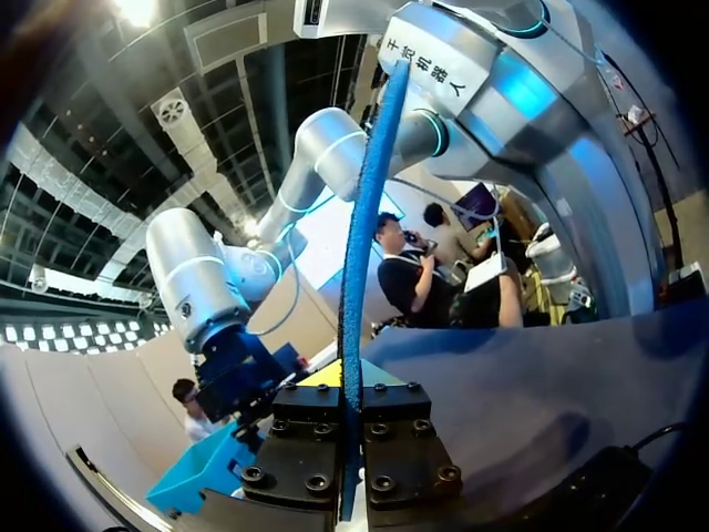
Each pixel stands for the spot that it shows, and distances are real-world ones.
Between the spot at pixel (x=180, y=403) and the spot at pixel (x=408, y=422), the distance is 272.4 cm.
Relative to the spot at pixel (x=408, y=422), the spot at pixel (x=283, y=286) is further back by 229.9 cm.
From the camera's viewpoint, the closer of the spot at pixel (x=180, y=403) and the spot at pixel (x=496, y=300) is the spot at pixel (x=496, y=300).
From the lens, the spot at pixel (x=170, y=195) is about 335.3 cm away.
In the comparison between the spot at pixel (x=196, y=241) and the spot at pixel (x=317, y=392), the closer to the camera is the spot at pixel (x=317, y=392).
